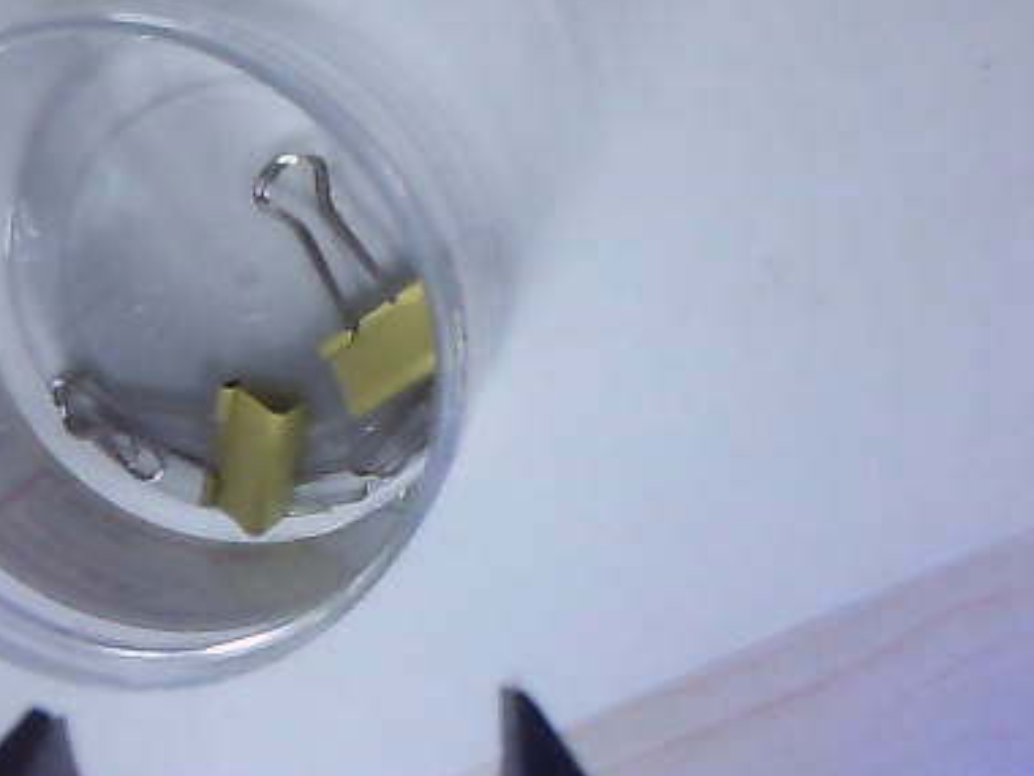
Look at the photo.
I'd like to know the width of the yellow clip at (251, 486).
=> Best guess: 16 millimetres.
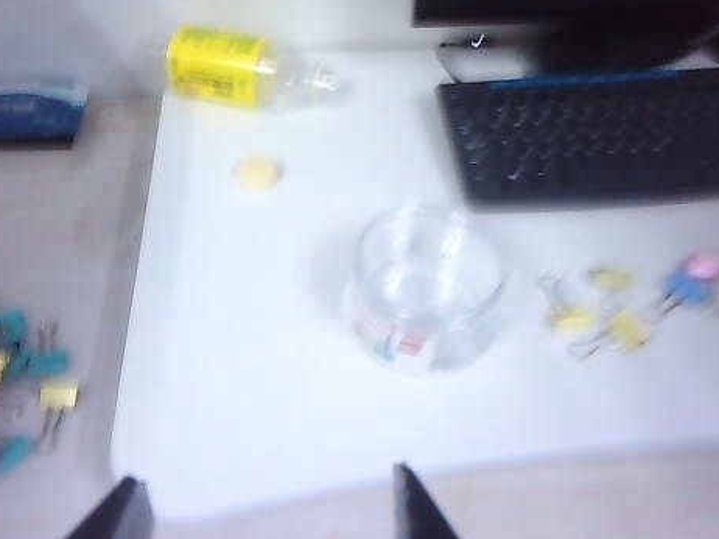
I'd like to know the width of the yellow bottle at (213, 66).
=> Best guess: 65 millimetres.
